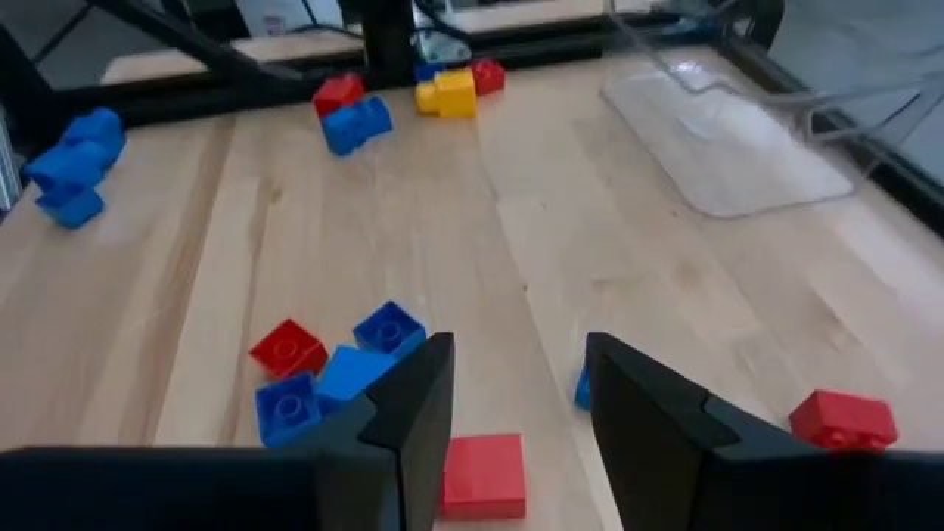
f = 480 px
**Question:** Were the small blue block at (286, 403) exchanged with an item placed at the very middle of the picture, in which direction, right or left, would the item be carried?
**Answer:** Left.

**Question:** If a sheet slid horizontally across the camera's lens and covered the red block at (841, 421) before the small blue block at (286, 403), which side did it come in from, right or left?
**Answer:** Right.

**Question:** If this image were displayed mirrored, would the red block at (841, 421) show up on the left or right half?
**Answer:** Left.

